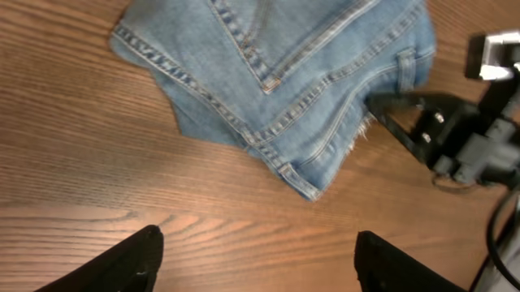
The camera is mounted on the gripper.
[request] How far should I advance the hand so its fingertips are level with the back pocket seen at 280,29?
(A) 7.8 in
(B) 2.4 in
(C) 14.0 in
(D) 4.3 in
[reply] A
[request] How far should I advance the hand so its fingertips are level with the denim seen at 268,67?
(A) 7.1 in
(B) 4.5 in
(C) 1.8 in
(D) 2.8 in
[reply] A
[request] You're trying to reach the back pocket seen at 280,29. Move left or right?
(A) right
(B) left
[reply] A
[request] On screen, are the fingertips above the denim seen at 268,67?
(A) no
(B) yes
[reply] A
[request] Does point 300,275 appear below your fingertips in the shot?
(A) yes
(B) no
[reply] A
